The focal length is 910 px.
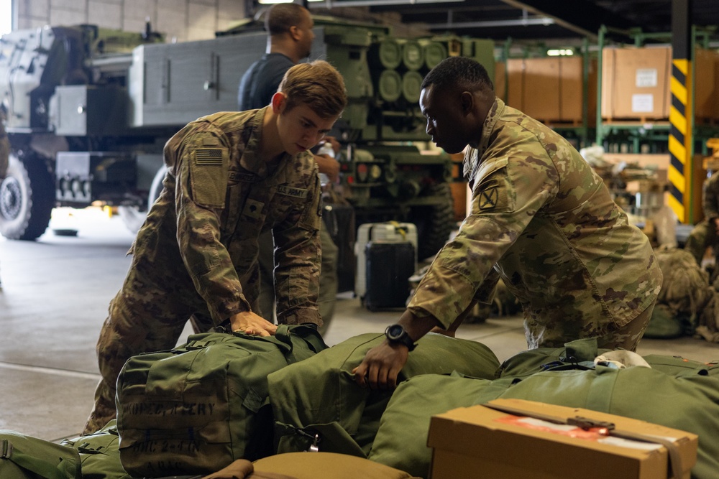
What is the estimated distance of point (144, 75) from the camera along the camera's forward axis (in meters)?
10.4

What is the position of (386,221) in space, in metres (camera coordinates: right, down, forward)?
(0.29, -0.19, 9.65)

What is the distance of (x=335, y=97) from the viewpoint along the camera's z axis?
264 centimetres

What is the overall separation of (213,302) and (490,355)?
0.80m

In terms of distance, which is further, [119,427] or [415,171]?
[415,171]

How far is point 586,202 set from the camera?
8.18ft

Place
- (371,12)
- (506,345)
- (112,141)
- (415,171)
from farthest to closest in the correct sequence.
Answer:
1. (371,12)
2. (112,141)
3. (415,171)
4. (506,345)

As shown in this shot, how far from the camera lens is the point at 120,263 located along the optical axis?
10.4 meters

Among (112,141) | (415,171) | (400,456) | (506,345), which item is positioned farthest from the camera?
(112,141)

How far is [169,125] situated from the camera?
1038cm

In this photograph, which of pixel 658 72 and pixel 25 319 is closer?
pixel 25 319

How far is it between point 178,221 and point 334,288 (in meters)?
1.92

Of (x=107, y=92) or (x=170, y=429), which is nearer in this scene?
(x=170, y=429)

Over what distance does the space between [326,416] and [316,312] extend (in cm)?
82

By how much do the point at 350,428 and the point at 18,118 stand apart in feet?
36.9

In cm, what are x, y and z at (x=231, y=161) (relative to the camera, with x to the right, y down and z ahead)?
(-40, -24, 284)

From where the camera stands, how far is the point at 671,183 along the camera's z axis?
12.1m

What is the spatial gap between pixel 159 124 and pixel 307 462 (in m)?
8.86

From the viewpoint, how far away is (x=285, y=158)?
9.57 ft

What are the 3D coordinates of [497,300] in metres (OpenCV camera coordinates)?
(1.08, 0.48, 7.12)

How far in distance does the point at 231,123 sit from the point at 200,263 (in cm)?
51

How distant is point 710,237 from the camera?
7.69 m

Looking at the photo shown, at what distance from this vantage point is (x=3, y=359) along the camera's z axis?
5.45m
